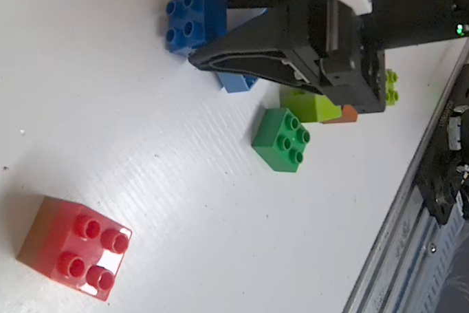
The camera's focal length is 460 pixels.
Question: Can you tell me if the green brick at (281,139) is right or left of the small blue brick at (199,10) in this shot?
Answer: right

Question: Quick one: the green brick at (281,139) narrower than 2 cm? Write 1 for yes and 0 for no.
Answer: 0

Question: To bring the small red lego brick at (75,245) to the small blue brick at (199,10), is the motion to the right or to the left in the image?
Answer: right

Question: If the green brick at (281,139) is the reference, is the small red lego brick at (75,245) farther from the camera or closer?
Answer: closer

